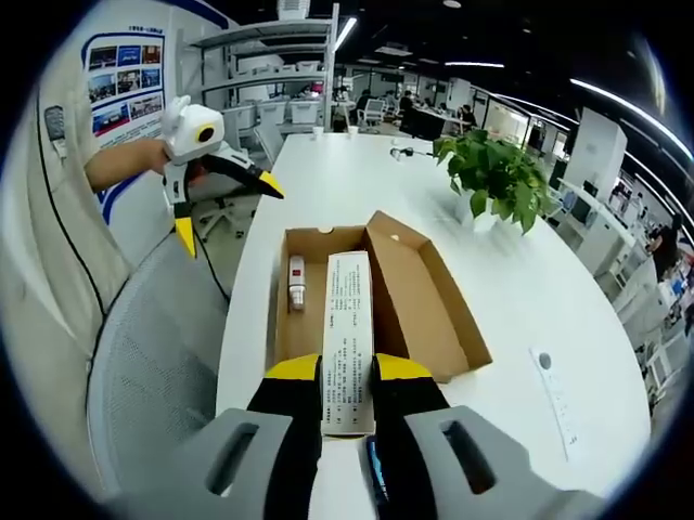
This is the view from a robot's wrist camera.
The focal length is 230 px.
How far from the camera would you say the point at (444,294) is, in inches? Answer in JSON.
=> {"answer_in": 15.8}
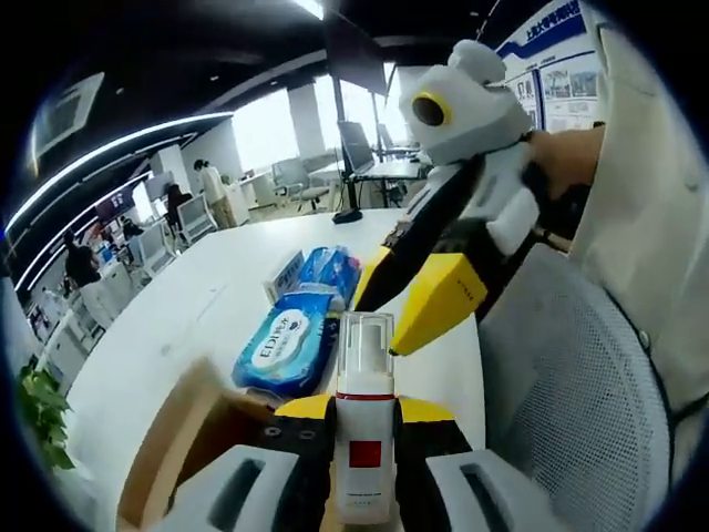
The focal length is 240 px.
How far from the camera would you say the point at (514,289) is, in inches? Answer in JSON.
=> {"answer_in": 10.5}
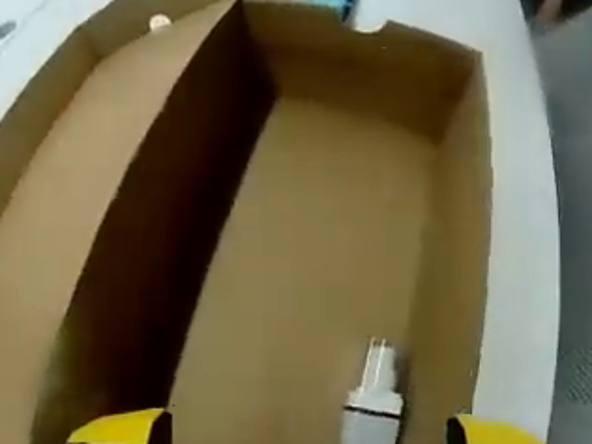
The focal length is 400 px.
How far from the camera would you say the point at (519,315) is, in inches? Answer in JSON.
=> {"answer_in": 8.9}
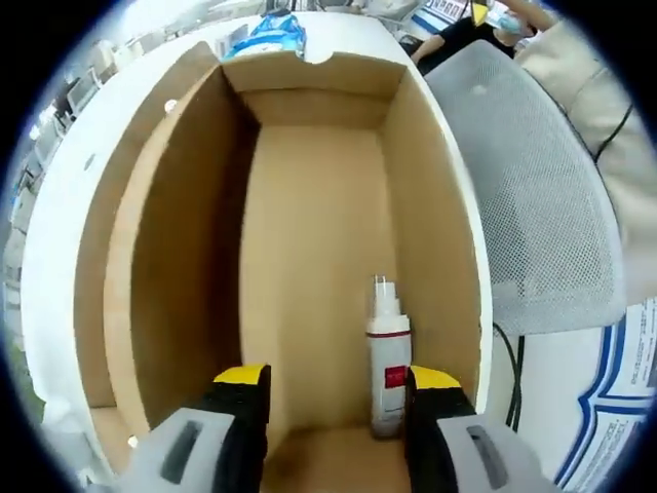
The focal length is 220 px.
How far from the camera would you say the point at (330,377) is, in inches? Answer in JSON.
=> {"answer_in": 5.8}
